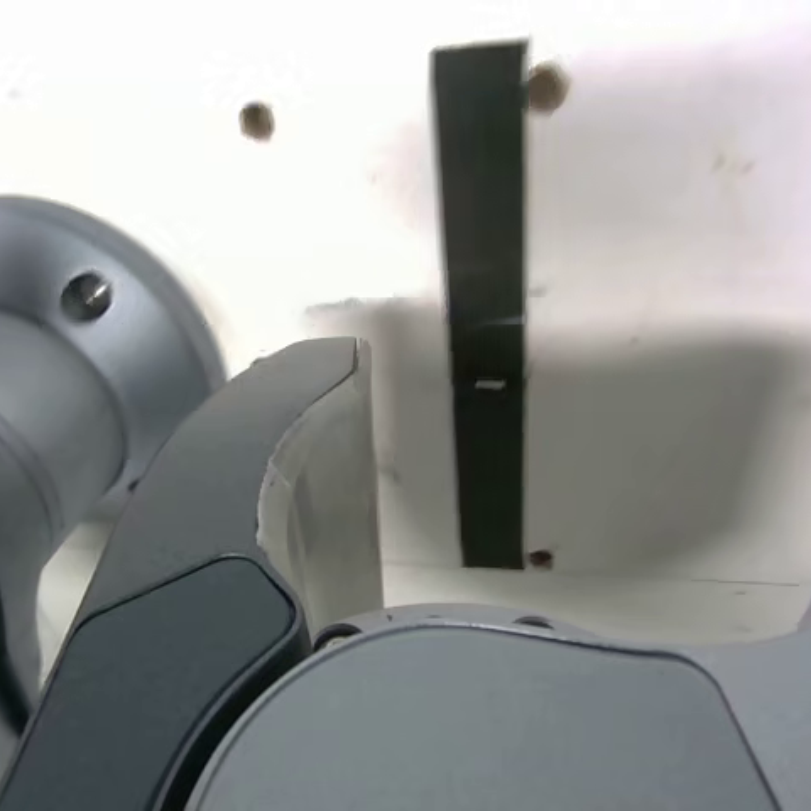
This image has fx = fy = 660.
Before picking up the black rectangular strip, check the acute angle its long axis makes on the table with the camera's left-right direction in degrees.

roughly 85 degrees

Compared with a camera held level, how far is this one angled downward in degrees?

roughly 57 degrees

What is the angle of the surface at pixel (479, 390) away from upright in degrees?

roughly 90 degrees

